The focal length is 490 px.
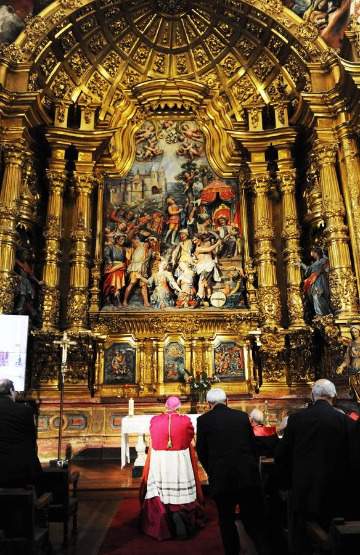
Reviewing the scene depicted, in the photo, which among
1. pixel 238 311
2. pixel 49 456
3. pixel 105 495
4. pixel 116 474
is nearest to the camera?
pixel 105 495

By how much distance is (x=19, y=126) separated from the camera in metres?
11.7

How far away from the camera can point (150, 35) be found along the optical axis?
14.3m

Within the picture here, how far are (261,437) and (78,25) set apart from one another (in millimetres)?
12178

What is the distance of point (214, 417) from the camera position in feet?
13.6

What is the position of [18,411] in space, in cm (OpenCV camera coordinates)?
(-129, 107, 389)

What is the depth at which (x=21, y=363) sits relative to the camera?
953 centimetres

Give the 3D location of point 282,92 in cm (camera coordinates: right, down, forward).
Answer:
(293, -528, 1392)

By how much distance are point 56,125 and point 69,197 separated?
191cm

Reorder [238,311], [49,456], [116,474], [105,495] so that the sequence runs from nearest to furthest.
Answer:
1. [105,495]
2. [116,474]
3. [49,456]
4. [238,311]

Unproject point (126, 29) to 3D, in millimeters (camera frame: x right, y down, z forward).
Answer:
(-1528, -7110, 13984)

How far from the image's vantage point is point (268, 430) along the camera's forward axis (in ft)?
18.8

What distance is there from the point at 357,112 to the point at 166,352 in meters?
7.11

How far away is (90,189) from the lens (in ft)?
42.5

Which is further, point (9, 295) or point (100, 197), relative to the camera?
point (100, 197)

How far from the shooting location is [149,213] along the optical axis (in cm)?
1327

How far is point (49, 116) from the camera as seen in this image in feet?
43.6

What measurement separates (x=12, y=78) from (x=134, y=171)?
3.84 metres

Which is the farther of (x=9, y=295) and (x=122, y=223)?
(x=122, y=223)

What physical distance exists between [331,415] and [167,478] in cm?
255

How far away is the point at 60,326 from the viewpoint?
12.0m

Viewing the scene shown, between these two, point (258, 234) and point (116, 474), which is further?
point (258, 234)

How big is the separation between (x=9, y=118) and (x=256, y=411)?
9444mm
